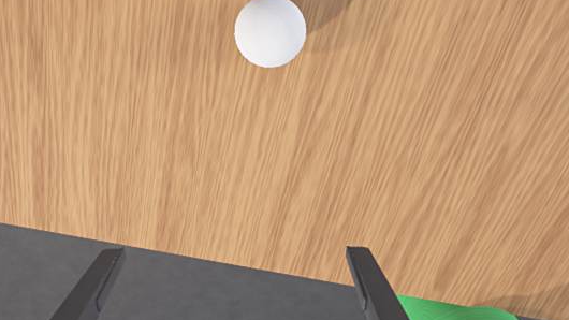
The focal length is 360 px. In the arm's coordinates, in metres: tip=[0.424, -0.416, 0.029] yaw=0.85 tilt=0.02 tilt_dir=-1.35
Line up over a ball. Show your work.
Ball: at (270, 30)
Spot straight below the gripper: (246, 130)
Offset right in the image ≈ 0.015 m
Offset up in the image ≈ 0.073 m
Image right, in the arm's axes = (cos(yaw), sin(yaw)) = (cos(0.85), sin(0.85)) = (0.660, 0.751)
Image up, in the arm's axes = (-sin(yaw), cos(yaw)) = (-0.751, 0.660)
Move = offset right × image right + offset up × image up = 0.015 × (0.660, 0.751) + 0.073 × (-0.751, 0.660) = (-0.045, 0.059) m
Goal = tip + move = (0.424, -0.416) + (-0.045, 0.059) = (0.379, -0.357) m
Length of the move = √((-0.045)² + 0.059²) = 0.074 m
Lined up before moving (within 0.02 m)? 0.074 ≥ 0.02, so no
